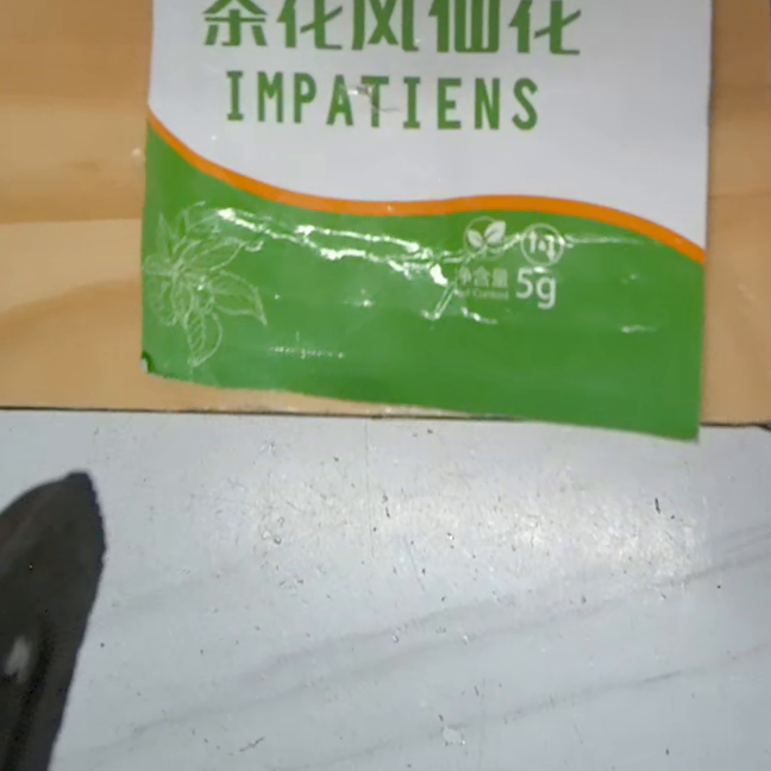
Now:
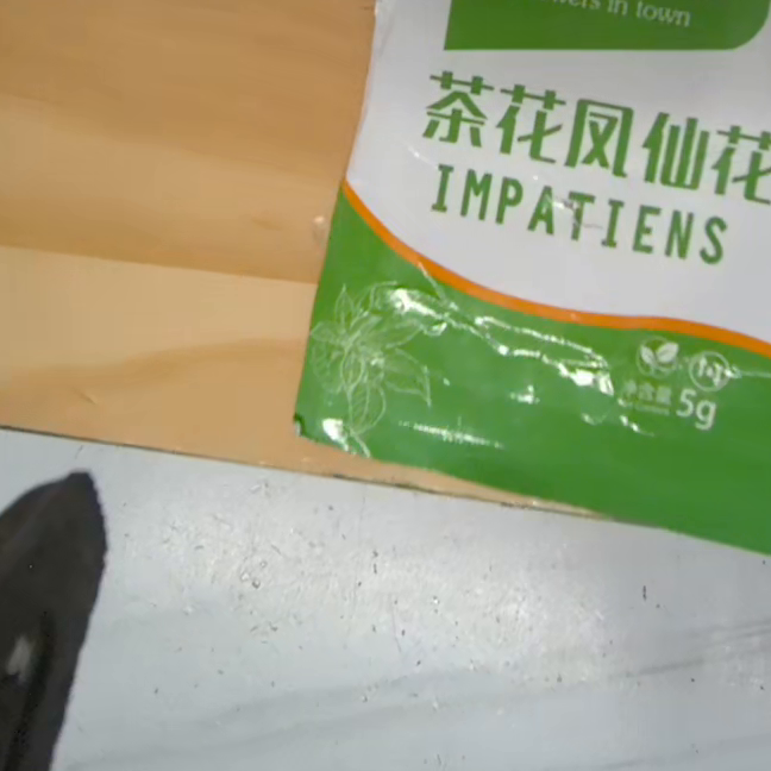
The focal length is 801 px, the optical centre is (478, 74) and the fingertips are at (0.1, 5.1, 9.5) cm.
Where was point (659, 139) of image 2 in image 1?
[446, 4]
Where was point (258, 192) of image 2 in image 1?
[76, 134]
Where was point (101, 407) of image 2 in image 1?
out of view
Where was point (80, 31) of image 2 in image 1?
out of view
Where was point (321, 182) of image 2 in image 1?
[133, 113]
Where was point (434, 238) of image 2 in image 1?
[237, 150]
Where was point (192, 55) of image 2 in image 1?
out of view
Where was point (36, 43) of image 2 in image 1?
out of view
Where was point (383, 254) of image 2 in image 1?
[190, 174]
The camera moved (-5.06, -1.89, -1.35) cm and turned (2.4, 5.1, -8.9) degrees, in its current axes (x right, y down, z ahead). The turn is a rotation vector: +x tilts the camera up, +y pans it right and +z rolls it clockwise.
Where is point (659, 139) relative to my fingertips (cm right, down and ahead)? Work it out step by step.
Same point in image 1: (446, 4)
Lens distortion: small
Without the rotation = (446, 4) rotated by (-2.4, -5.1, 8.9) degrees = (383, 28)
Parallax in x = 383 - 659 = -276 px
Pixels from centre = 383 - 478 = -95 px
Depth = (focal length * move right - pixels from centre * move ahead) / parallax = (801 * (-5.06) - (-95) * (-1.35)) / (-276) = (-4053.06 - 128.25) / (-276) = -4181.31 / (-276) = 15.1 cm
Right of the camera = (x - centre x) * depth / focal length = (659 - 478) * 15.1 / 801 = 3.4 cm
Down from the camera = (y - centre y) * depth / focal length = (139 - 74) * 15.1 / 801 = 1.2 cm
From the fingertips = (right, down, depth) - fingertips = (3.4, 1.2, 15.1) - (0.1, 5.1, 9.5) = (3.3, -3.9, 5.6) cm
Between the fingers? no
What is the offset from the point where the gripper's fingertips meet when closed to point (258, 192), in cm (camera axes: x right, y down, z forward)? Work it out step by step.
Same point in image 1: (76, 134)
Lens distortion: small
Without the rotation = (76, 134) rotated by (-2.4, -5.1, 8.9) degrees = (-26, 100)
Parallax in x = -26 - 258 = -284 px
Pixels from centre = -26 - 478 = -504 px
Depth = (focal length * move right - pixels from centre * move ahead) / parallax = (801 * (-5.06) - (-504) * (-1.35)) / (-284) = (-4053.06 - 680.4) / (-284) = -4733.46 / (-284) = 16.7 cm
Right of the camera: about -4.6 cm
Down from the camera: about 2.3 cm
From the fingertips = (right, down, depth) - fingertips = (-4.6, 2.3, 16.7) - (0.1, 5.1, 9.5) = (-4.7, -2.8, 7.2) cm
Between the fingers? no
